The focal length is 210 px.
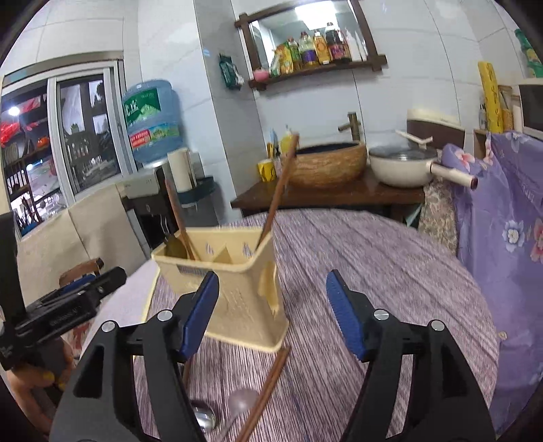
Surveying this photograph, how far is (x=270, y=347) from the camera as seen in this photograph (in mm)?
236

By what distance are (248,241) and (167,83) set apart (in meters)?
0.94

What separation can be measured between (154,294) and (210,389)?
271 mm

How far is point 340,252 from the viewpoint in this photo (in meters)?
0.41

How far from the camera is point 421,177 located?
55.2cm

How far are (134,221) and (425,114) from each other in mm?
1472

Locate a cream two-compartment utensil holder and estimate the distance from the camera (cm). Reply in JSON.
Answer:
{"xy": [244, 299], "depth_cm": 19.2}

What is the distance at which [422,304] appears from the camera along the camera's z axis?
231mm

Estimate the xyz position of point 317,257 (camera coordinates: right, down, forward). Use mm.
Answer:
(90, 77, 408)

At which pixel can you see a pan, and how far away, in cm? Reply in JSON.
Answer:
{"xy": [404, 167], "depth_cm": 55.8}

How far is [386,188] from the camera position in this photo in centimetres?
66.3

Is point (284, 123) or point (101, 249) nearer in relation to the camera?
point (101, 249)

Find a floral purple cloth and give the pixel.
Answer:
(501, 218)

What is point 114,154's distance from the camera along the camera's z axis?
33.12 inches

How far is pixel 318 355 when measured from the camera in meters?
0.22

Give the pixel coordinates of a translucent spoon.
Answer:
(242, 400)

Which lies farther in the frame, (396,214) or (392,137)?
(392,137)

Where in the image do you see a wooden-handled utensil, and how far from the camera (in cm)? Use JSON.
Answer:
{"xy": [177, 211], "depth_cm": 26.9}

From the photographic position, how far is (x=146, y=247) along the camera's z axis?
98.3 centimetres

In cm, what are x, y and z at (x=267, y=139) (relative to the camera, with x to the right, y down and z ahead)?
(-2.9, -47.3, 118.3)

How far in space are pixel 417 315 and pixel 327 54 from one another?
3.553 ft

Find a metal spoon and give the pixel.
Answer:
(203, 414)

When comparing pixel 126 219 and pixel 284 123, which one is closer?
pixel 126 219
